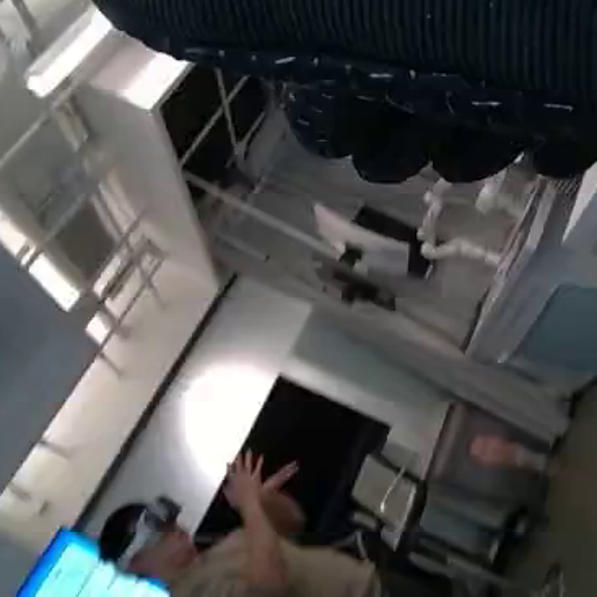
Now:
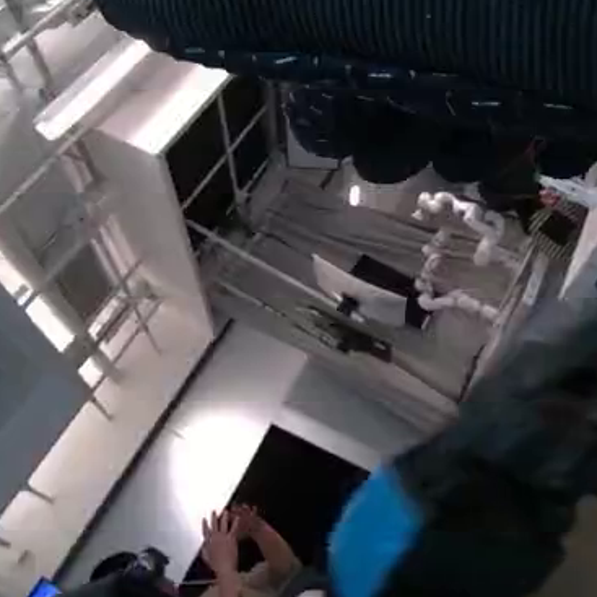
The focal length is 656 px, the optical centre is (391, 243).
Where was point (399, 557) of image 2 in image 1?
moved
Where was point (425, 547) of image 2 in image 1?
moved
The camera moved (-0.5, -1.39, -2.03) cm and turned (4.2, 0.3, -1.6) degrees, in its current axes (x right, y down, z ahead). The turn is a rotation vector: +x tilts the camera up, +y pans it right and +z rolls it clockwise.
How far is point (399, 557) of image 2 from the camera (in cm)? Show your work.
Same point in image 1: it moved, so can't triangulate
Depth ≈ 12.2 cm
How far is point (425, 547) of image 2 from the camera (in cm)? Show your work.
Same point in image 1: it moved, so can't triangulate
Depth ≈ 12.2 cm
